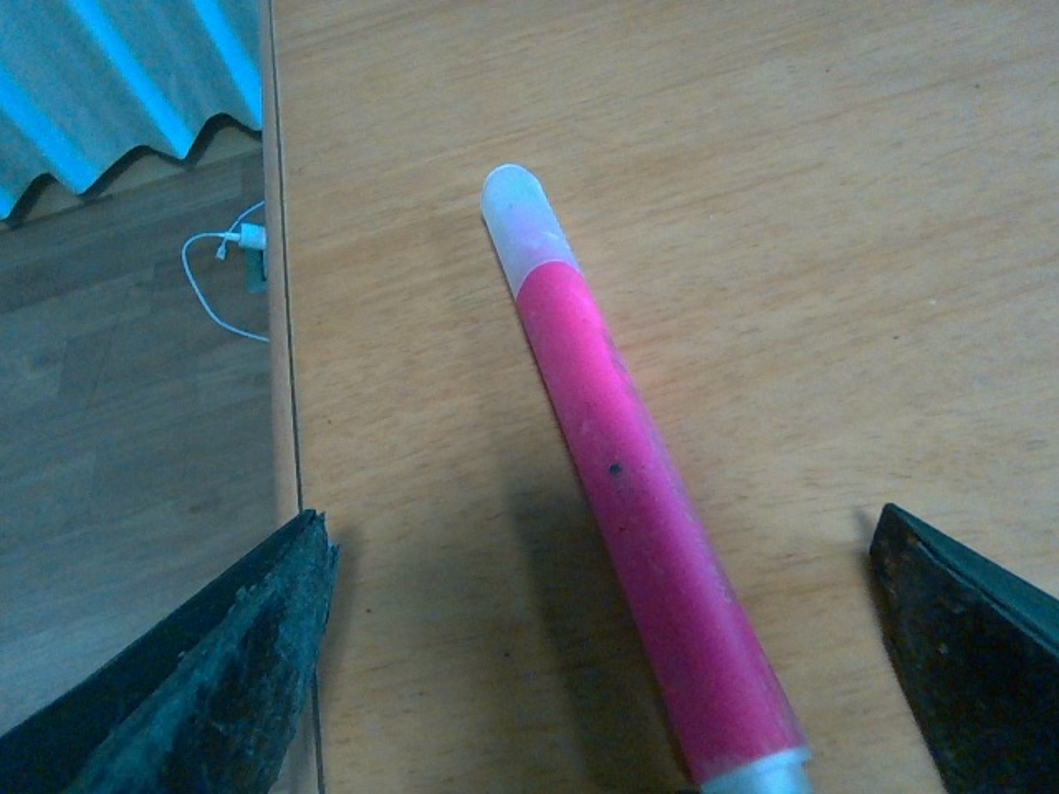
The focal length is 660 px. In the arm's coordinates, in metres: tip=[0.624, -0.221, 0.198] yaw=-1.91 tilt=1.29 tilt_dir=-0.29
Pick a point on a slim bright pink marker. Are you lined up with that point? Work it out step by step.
Slim bright pink marker: at (637, 498)
Going straight down, the gripper lands at: (597, 537)
Gap right in the image: about 0.006 m
Gap up in the image: about 0.003 m
Image right, in the arm's axes = (cos(yaw), sin(yaw)) = (cos(-1.91), sin(-1.91)) = (-0.333, -0.943)
Image up, in the arm's axes = (-sin(yaw), cos(yaw)) = (0.943, -0.333)
Move = gap right * image right + gap up * image up = 0.006 * (-0.333, -0.943) + 0.003 * (0.943, -0.333) = (0.001, -0.007) m
Goal = tip + move = (0.624, -0.221) + (0.001, -0.007) = (0.625, -0.228) m
Length of the move = sqrt(0.001^2 + (-0.007)^2) = 0.007 m
Lined up (within 0.02 m)? 0.007 < 0.02, so yes
